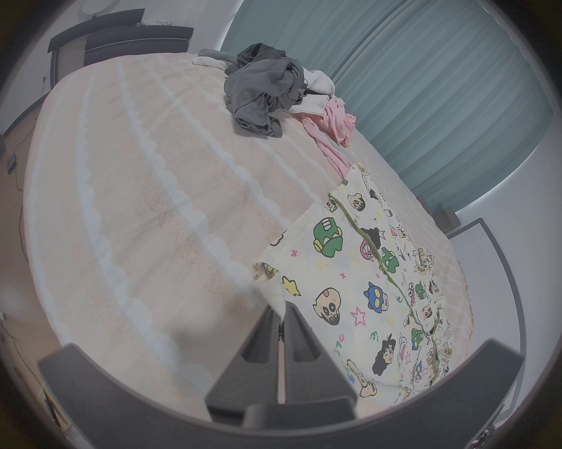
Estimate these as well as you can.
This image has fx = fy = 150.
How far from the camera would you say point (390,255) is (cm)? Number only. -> 23.4
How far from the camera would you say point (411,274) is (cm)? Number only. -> 27.1
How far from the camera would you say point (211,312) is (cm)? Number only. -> 9.1
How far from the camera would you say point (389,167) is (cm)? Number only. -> 86.4
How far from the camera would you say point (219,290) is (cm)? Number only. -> 10.1
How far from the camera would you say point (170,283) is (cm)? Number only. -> 8.7
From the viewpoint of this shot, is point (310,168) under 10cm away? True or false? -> false
